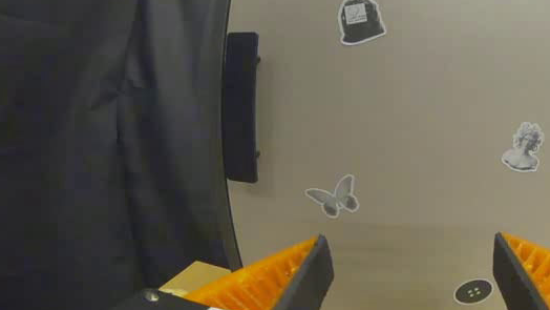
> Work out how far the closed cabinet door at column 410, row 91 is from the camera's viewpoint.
approximately 25.7 cm
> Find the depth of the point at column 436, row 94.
approximately 25.0 cm
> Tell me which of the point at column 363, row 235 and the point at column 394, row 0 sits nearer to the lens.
the point at column 394, row 0
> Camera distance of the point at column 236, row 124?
approximately 30.3 cm
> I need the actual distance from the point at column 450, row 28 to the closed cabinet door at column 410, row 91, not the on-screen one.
approximately 7.0 cm
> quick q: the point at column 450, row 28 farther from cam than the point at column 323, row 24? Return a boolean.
false
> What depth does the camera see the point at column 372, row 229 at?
approximately 30.0 cm
